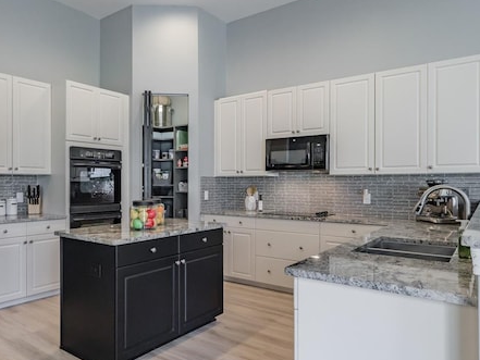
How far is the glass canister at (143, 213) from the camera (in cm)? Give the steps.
Edges: (143, 200), (143, 229)
True span: about 22.1 cm
Span in the image = 229 - 200 = 29 px
Focal length: about 380 px
Depth = focal length * true span / span in the image = 380 * 22.1 / 29 = 289.6 cm
